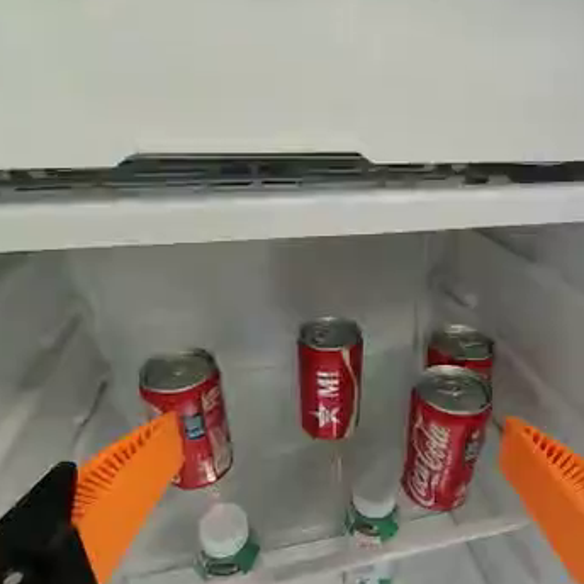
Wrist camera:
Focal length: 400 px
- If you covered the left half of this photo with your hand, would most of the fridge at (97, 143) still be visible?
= no
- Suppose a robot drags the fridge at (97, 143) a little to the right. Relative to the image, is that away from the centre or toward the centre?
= toward the centre
